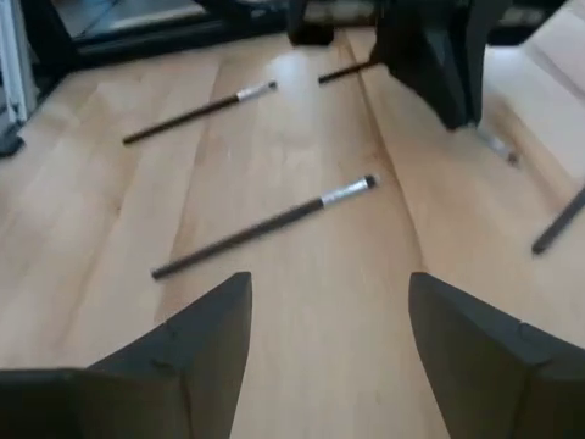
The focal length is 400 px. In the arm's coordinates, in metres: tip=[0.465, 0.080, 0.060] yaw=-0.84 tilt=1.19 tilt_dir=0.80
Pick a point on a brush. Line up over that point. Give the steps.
Brush: pixel (263, 227)
Going straight down, the gripper lands at: (353, 397)
Gap right in the picture ≈ -0.042 m
Gap up in the picture ≈ 0.099 m
Picture right, in the arm's axes = (cos(yaw), sin(yaw)) = (cos(-0.84), sin(-0.84)) = (0.667, -0.745)
Picture up, in the arm's axes = (-sin(yaw), cos(yaw)) = (0.745, 0.667)
Move = gap right * picture right + gap up * picture up = -0.042 * (0.667, -0.745) + 0.099 * (0.745, 0.667) = (0.046, 0.097) m
Target = tip + move = (0.465, 0.080) + (0.046, 0.097) = (0.511, 0.177) m
Distance to move = sqrt(0.046^2 + 0.097^2) = 0.107 m
Lined up before moving (within 0.02 m)? 0.107 >= 0.02, so no
